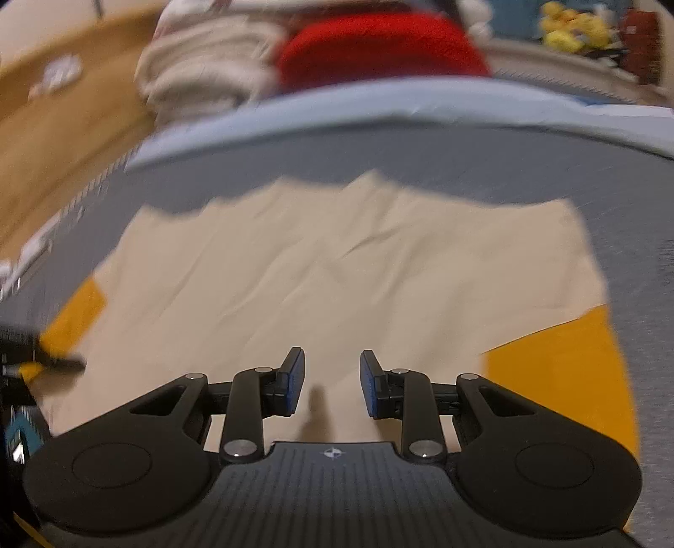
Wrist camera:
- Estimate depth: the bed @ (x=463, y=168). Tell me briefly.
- Approximately 47.1cm.
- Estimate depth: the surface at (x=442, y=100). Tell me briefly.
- Approximately 61.3cm.
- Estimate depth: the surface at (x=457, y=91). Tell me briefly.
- Approximately 61.7cm.
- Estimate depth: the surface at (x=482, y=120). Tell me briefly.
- Approximately 58.0cm.
